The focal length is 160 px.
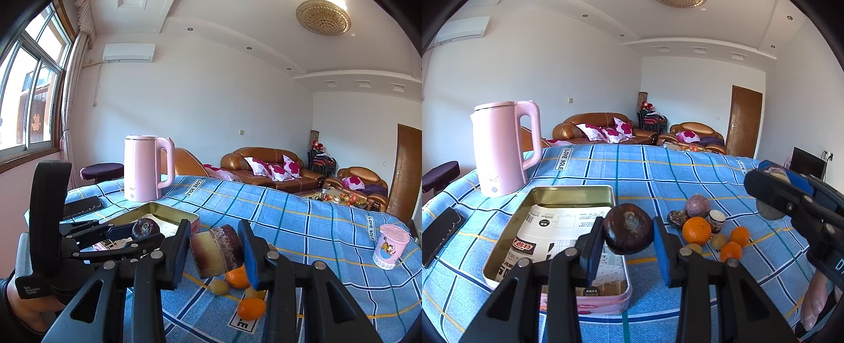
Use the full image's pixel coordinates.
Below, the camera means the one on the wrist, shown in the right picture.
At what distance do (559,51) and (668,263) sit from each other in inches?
119.59

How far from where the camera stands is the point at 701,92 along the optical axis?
346.6 cm

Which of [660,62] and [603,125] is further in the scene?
[660,62]

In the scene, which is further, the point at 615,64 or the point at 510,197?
the point at 615,64

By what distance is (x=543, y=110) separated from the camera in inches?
82.03

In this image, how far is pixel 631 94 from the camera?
3.928 metres

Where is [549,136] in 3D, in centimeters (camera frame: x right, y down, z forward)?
(-126.7, -71.1, 232.4)

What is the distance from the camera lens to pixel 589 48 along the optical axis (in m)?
2.307

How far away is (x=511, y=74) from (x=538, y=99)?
62.7 cm

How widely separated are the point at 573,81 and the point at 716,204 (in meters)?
2.955

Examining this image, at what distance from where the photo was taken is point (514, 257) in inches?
6.05

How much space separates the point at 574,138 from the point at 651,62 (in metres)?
3.568

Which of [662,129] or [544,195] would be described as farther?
[662,129]

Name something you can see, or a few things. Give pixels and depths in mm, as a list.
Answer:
- open tin [569,191]: 275 mm
- dark round fruit [627,228]: 105 mm
- table [659,172]: 435 mm

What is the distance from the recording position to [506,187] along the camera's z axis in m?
0.296

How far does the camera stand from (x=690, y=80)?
3.491 meters

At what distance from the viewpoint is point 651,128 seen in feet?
12.807

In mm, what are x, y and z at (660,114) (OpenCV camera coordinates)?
(875, -1786, 4045)
